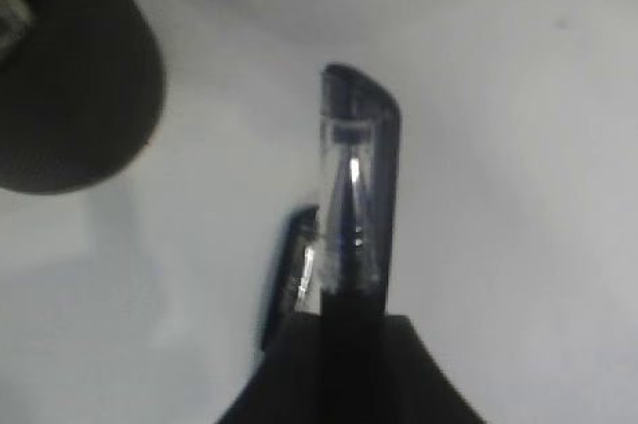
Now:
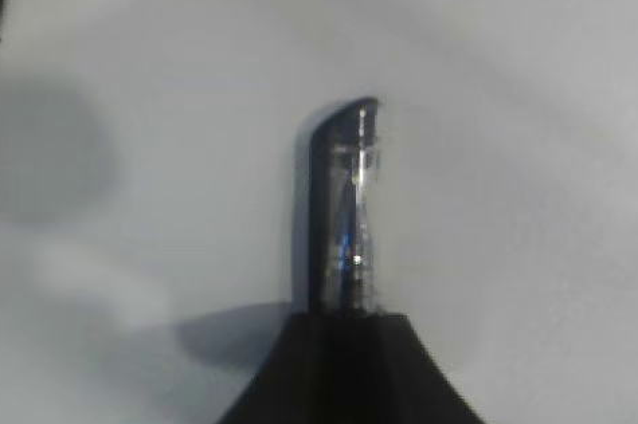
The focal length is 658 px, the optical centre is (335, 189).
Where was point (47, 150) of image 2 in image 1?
[136, 197]
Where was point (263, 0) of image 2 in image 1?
[270, 142]
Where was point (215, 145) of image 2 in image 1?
[229, 211]
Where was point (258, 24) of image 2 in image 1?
[265, 153]
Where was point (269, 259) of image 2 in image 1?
[245, 278]
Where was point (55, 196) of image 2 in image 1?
[135, 222]
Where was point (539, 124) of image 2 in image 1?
[400, 232]
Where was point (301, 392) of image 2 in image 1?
on the gripper
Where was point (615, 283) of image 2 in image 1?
[426, 324]
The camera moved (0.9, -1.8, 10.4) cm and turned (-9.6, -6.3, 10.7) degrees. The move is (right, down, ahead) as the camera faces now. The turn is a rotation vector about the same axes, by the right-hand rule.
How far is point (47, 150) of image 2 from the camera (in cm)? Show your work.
Same point in image 1: (136, 197)
Lens distortion: small
With the camera's turn undone = (136, 197) rotated by (9.6, 6.3, -10.7) degrees = (206, 117)
Parallax in x = 206 - 47 = 159 px
Pixels from centre = 206 - 335 = -129 px
Depth = (focal length * move right - pixels from centre * move ahead) / parallax = (658 * 0.9 - (-129) * 10.4) / 159 = (592.2 - (-1341.6)) / 159 = 1933.8 / 159 = 12.2 cm
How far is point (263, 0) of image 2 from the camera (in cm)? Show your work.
Same point in image 1: (270, 142)
Lens distortion: small
With the camera's turn undone = (270, 142) rotated by (9.6, 6.3, -10.7) degrees = (323, 36)
Parallax in x = 323 - 263 = 60 px
Pixels from centre = 323 - 335 = -12 px
Depth = (focal length * move right - pixels from centre * move ahead) / parallax = (658 * 0.9 - (-12) * 10.4) / 60 = (592.2 - (-124.8)) / 60 = 717 / 60 = 11.9 cm
